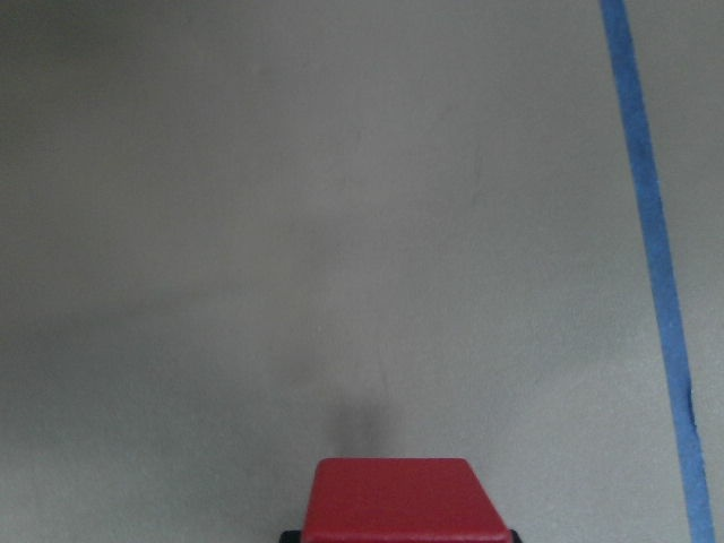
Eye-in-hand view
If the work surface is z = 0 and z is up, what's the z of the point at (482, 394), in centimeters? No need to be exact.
0 centimetres.
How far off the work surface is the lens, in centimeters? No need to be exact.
19 centimetres.
